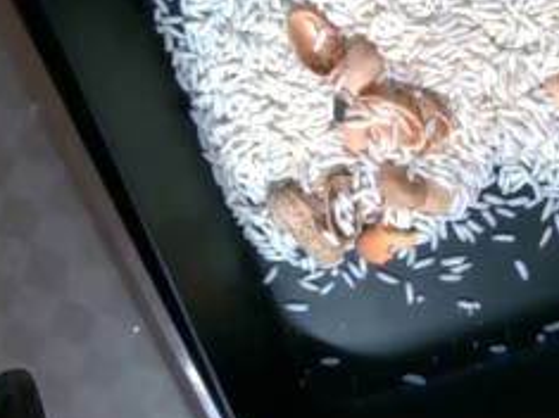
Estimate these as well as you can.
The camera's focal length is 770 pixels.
What's the z-distance of the spot at (429, 131) from the camera? Report lengths in centimeters. Digits only. 20.5
What's the z-distance of the spot at (443, 67) from the camera? Report lengths in centimeters. Digits only. 20.0
What's the z-distance of the spot at (534, 331) from the camera? Report lengths in centimeters. Digits only. 22.3
What's the z-distance of the spot at (15, 298) from the camera? Report lengths in centimeters. Digits only. 24.1
What's the z-distance of the spot at (467, 205) from the camera? Report lengths in centimeters. Digits only. 21.2
What's the z-distance of the spot at (396, 212) from the camera? Report lengths in centimeters. Digits only. 21.4
For this image, determine the depth of the spot at (460, 172). Report lengths in centimeters. Digits only. 20.9
